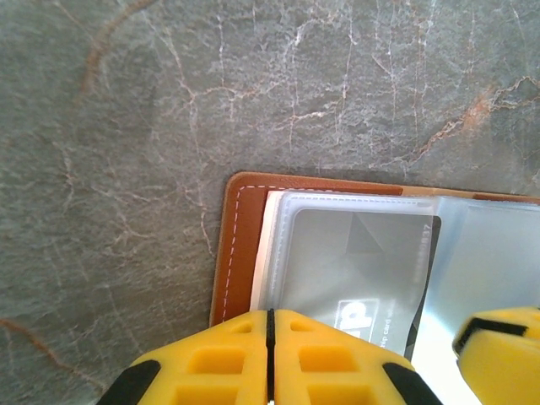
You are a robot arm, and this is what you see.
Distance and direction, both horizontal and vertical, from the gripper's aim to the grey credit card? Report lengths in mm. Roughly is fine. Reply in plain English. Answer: Jog 27 mm to the right and 8 mm up.
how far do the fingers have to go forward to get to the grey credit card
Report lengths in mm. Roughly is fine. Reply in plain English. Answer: Close to 16 mm.
